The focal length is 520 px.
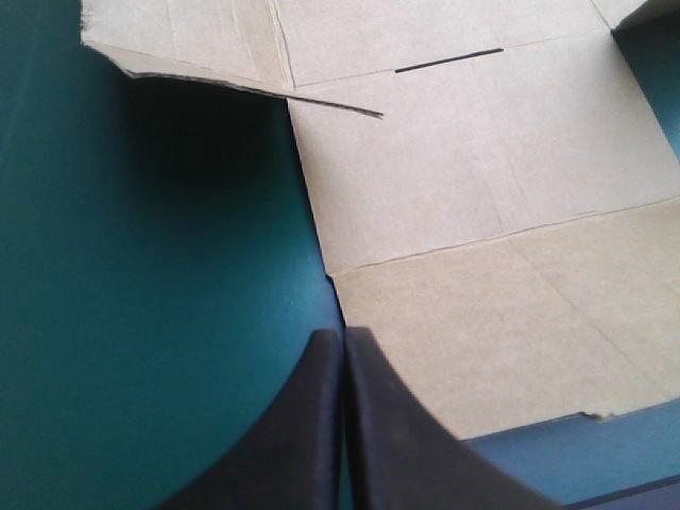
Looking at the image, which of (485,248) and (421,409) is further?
(485,248)

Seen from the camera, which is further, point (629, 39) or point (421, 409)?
point (629, 39)

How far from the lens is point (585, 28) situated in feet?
0.95

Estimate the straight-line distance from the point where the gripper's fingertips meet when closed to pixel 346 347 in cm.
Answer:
1.8

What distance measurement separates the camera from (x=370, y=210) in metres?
0.25

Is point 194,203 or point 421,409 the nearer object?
point 421,409

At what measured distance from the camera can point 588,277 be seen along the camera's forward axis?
235 mm

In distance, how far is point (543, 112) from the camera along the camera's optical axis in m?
0.27

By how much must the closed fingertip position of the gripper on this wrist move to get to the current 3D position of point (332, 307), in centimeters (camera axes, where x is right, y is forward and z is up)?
(-0.3, 11.3, -0.4)

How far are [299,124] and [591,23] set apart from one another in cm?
17.1

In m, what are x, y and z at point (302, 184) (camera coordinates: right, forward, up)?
(-0.016, 0.256, 0.022)

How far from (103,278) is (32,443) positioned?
7.1cm

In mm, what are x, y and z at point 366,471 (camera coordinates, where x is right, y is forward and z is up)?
(4, 66, -30)

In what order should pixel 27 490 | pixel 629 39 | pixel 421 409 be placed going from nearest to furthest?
pixel 421 409
pixel 27 490
pixel 629 39

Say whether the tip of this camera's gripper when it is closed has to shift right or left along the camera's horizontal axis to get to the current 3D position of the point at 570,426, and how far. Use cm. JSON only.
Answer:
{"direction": "right", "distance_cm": 9.3}

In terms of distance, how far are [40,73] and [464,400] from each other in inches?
10.55

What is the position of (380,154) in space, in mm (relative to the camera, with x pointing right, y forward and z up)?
(23, 262, 37)

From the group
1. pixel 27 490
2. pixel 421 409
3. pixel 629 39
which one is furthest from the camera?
pixel 629 39

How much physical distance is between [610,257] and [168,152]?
0.21 m

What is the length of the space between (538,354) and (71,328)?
0.20 m

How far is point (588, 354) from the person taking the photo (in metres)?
0.22

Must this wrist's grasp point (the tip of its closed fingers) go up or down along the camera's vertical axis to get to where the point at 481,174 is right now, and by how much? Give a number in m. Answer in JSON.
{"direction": "up", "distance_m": 0.058}

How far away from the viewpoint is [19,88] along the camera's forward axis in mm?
280

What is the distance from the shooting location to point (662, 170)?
256 millimetres

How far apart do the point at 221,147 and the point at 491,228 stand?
0.14 meters

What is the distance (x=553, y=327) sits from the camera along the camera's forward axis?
0.743 feet

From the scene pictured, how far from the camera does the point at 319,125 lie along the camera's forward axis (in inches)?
10.58
